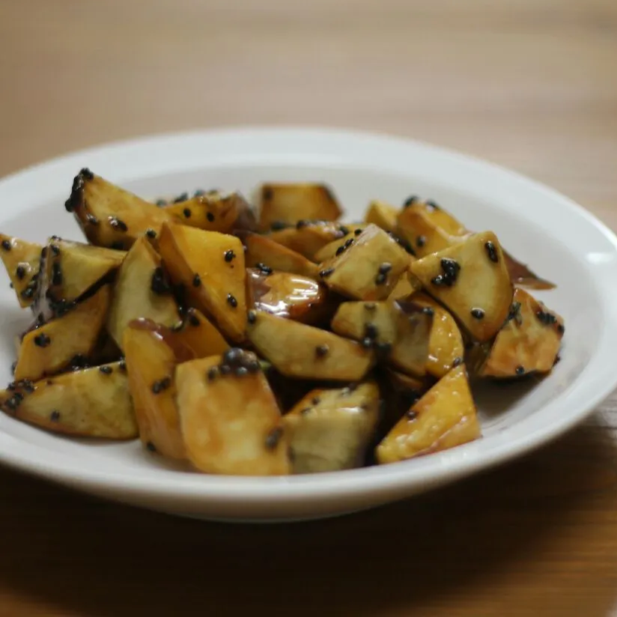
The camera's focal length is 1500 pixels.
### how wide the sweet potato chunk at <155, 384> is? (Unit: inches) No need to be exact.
1

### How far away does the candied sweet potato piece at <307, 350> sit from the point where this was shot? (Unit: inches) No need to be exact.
17

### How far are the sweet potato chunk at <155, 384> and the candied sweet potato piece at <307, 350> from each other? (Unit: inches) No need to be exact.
2

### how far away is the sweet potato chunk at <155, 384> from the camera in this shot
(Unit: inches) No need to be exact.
16

